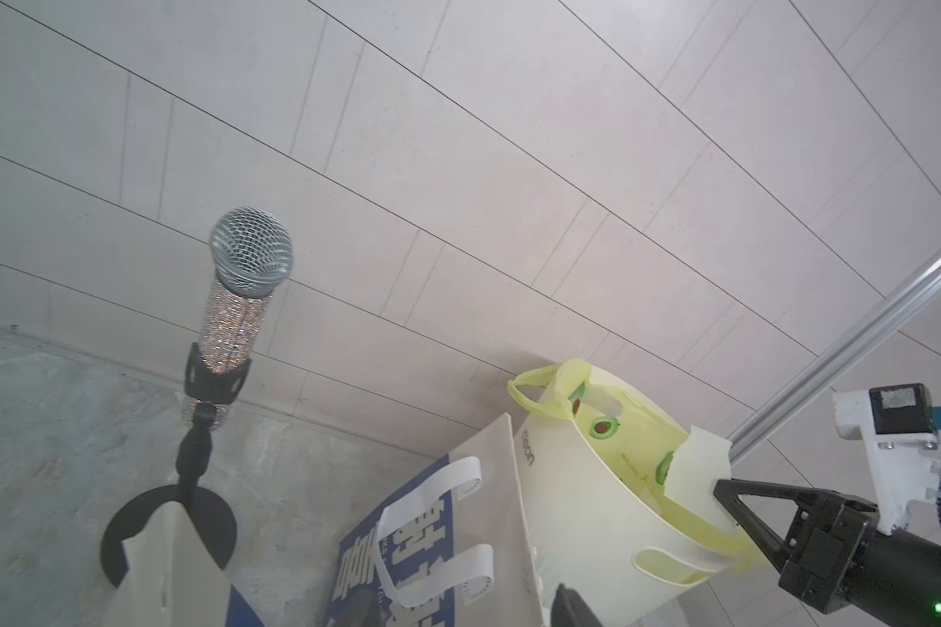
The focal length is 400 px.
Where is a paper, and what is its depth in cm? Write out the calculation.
Location: (699, 466)
Opposite edges: (694, 514), (727, 440)
Size in the image = sqrt((727 - 694)^2 + (514 - 440)^2) = 81 px
True size ≈ 7.3 cm
Depth = focal length * true size / size in the image = 400 * 7.3 / 81 = 36.0 cm
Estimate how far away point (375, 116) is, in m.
0.448
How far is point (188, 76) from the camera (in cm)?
40.6
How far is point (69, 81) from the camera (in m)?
0.395
